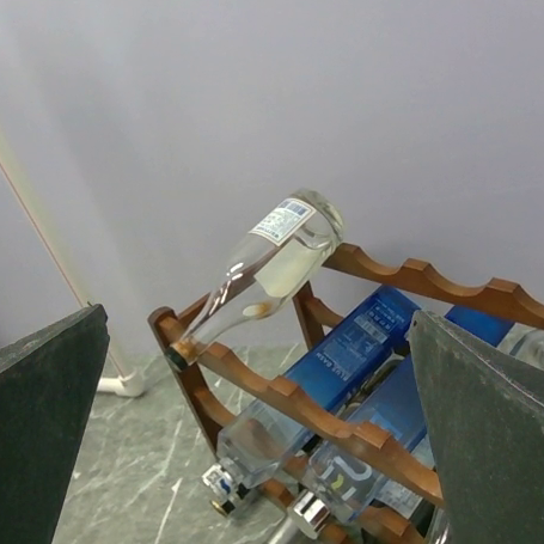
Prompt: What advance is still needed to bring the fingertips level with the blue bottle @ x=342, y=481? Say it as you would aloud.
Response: Six centimetres.

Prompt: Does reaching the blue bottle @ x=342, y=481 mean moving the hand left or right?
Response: Right.

